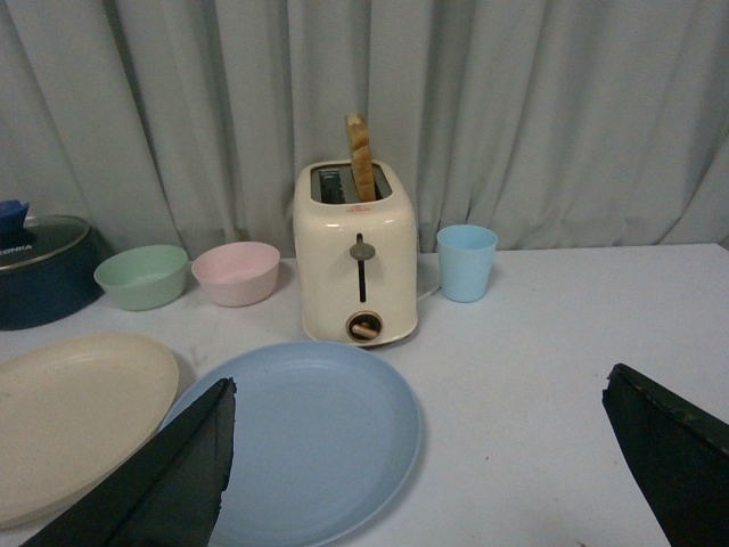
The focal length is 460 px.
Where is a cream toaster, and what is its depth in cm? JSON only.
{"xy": [355, 245], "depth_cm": 43.1}
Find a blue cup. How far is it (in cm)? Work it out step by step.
Position in the image: (457, 239)
Edges: (467, 225), (467, 301)
Apparent span = 301 - 225 = 76 px
Real span ~ 10.3 cm
Distance from the camera = focal length * real span / apparent span = 460 * 10.3 / 76 = 62.3 cm
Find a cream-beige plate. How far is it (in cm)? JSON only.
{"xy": [84, 399], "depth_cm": 45.6}
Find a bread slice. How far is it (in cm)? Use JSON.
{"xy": [358, 131], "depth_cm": 47.7}
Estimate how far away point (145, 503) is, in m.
0.07
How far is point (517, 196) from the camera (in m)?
0.66
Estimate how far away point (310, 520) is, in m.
0.34
